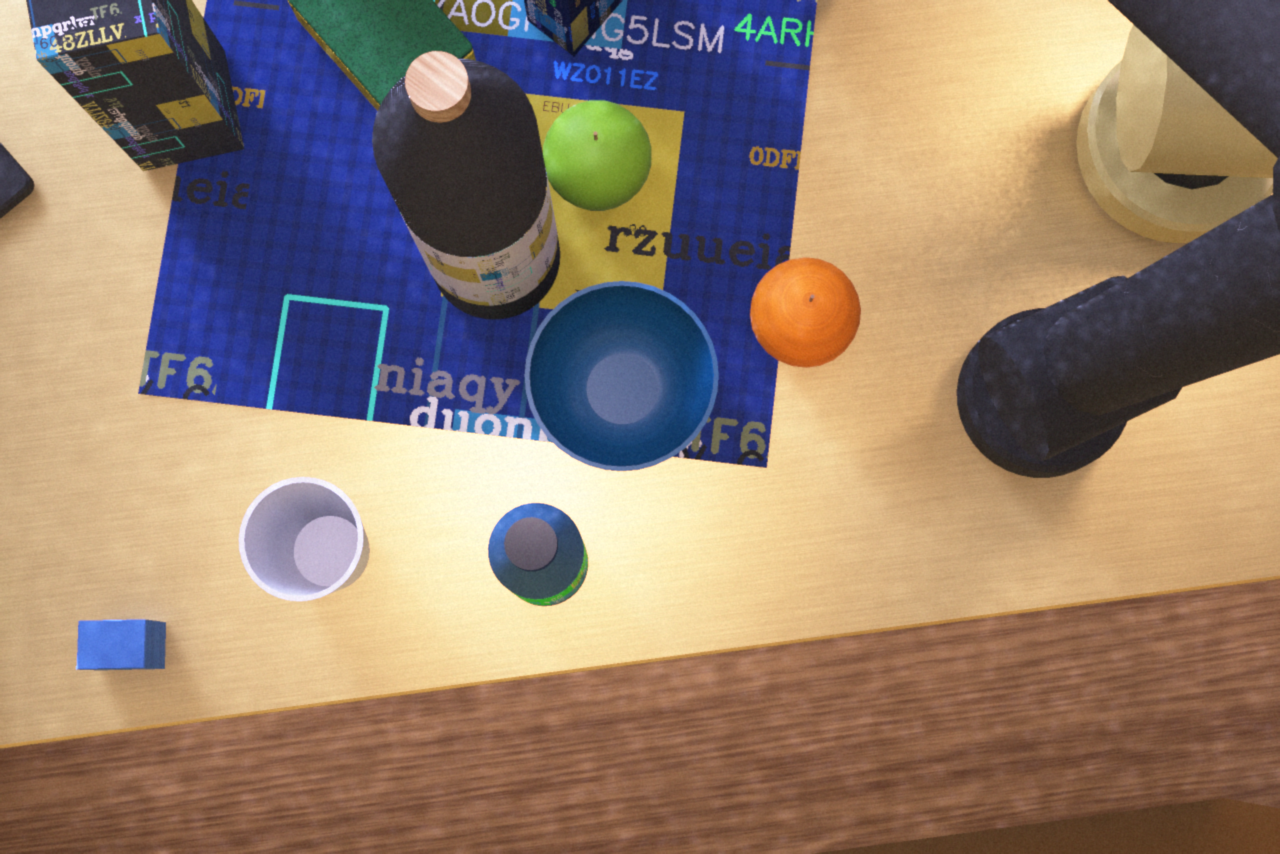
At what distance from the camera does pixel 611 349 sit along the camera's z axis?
1049 mm

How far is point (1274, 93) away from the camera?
559 mm

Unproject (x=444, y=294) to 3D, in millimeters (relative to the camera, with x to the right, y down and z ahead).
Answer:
(-129, -88, 1045)

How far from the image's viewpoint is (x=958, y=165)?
1.08m

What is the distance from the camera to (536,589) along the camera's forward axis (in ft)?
3.04

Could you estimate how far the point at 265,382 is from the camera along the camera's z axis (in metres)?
1.05

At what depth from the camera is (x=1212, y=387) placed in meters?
1.05

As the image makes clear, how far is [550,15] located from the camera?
104.6 cm

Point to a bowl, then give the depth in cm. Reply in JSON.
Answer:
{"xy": [621, 376], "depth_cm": 104.7}

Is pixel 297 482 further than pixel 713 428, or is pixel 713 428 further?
pixel 713 428

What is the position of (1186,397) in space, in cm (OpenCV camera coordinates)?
(36.3, -2.0, 105.0)

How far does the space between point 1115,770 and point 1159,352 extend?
3.447 ft

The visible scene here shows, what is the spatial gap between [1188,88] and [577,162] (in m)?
0.37

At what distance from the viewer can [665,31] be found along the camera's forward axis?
109.0cm

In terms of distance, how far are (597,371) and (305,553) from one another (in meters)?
0.23

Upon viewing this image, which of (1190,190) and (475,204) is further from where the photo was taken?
(1190,190)

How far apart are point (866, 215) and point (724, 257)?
0.10 m

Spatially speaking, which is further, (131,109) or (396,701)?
(396,701)
